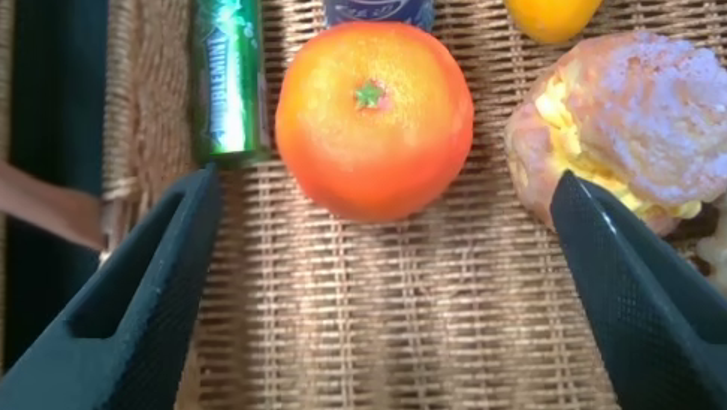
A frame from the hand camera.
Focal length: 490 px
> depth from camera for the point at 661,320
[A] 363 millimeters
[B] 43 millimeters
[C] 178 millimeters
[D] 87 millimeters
D
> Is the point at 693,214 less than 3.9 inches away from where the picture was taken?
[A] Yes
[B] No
B
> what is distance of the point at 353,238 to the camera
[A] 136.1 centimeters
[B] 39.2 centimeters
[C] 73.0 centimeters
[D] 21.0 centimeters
D
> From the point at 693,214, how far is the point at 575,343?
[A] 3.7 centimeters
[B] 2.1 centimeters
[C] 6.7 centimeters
C
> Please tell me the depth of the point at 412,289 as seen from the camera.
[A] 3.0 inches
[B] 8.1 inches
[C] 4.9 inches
B
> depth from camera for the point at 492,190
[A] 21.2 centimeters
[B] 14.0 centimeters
A
